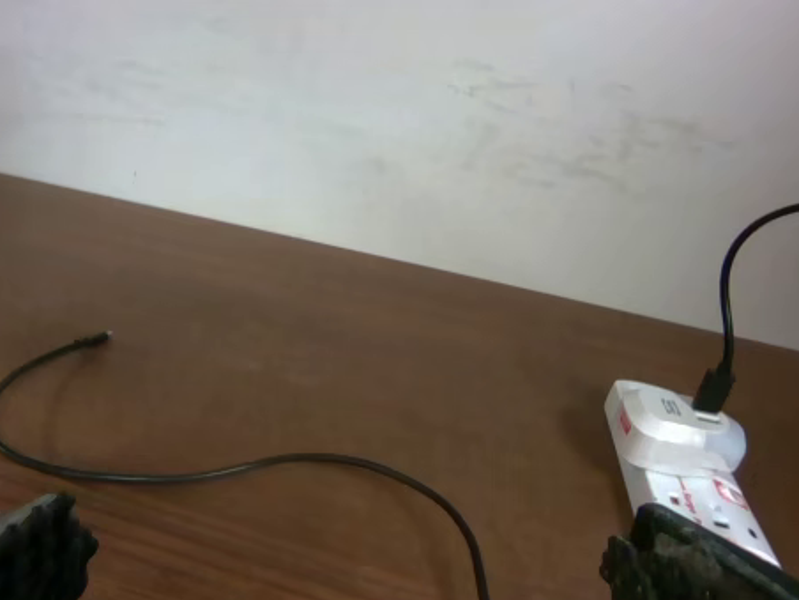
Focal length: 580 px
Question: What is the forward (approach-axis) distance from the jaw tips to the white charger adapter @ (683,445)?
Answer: 20.6 centimeters

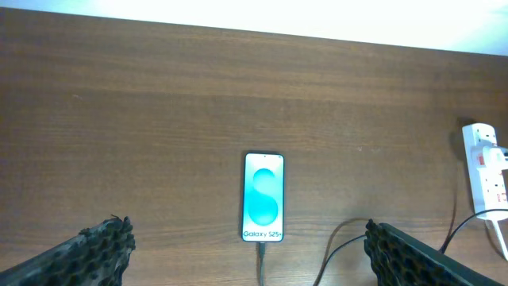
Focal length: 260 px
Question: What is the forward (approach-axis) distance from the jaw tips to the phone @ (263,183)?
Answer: 32.7 centimeters

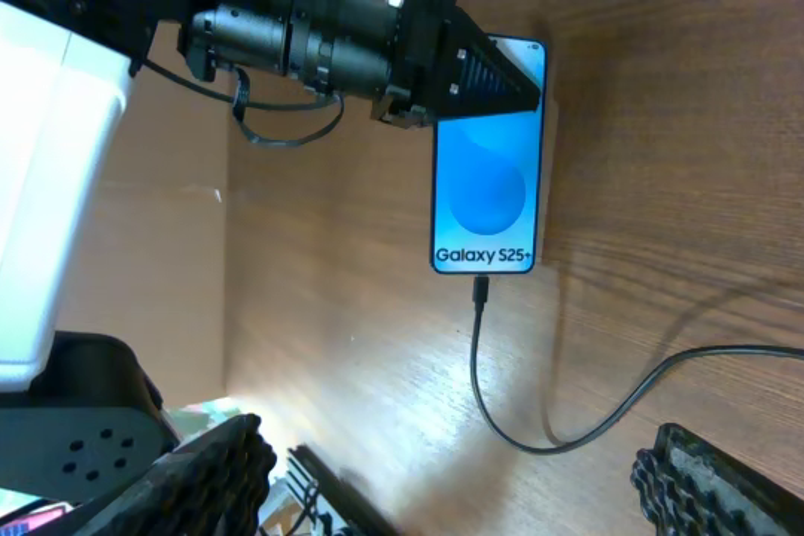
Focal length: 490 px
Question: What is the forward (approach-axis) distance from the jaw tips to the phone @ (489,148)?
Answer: 25.3 centimeters

